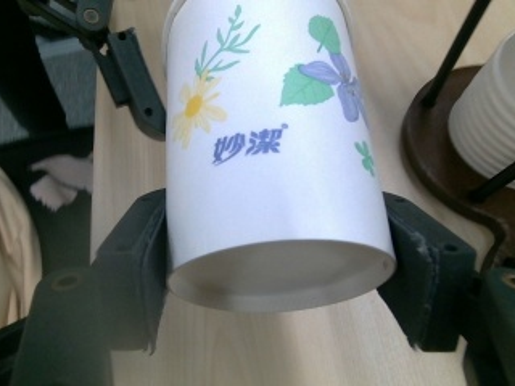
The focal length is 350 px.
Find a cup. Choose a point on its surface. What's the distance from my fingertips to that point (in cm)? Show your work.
Where the fingertips would meet: pixel (265, 212), depth ≈ 11.2 cm
Cup: pixel (282, 242), depth ≈ 6.5 cm
Forward = object depth - fingertip depth = 6.5 - 11.2 = -4.7 cm
Right of the fingertips ≈ -0.1 cm
Down from the fingertips ≈ 0.3 cm
Distance = √(forward² + right² + down²) = √((-4.7)² + (-0.1)² + 0.3²) = 4.7 cm
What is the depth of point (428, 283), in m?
0.071
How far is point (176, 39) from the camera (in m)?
0.091
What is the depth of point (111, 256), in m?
0.067
